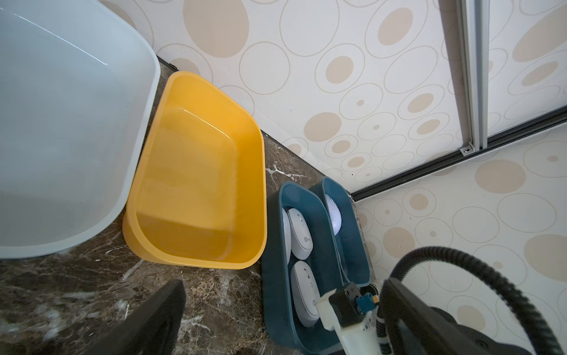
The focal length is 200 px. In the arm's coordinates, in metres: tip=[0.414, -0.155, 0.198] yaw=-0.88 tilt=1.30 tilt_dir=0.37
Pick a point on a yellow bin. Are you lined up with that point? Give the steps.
Yellow bin: pixel (195, 215)
Spot straight below the gripper: (135, 319)
Gap right in the image ~ 0.026 m
Gap up in the image ~ 0.113 m
Image right, in the arm's axes = (cos(yaw), sin(yaw)) = (cos(-0.88), sin(-0.88)) = (0.637, -0.771)
Image up, in the arm's axes = (-sin(yaw), cos(yaw)) = (0.771, 0.637)
Move = gap right * image right + gap up * image up = 0.026 * (0.637, -0.771) + 0.113 * (0.771, 0.637) = (0.104, 0.052) m
Target = tip + move = (0.414, -0.155) + (0.104, 0.052) = (0.518, -0.103) m
Length of the move = sqrt(0.104**2 + 0.052**2) = 0.116 m
Lined up (within 0.02 m)? 0.116 >= 0.02, so no
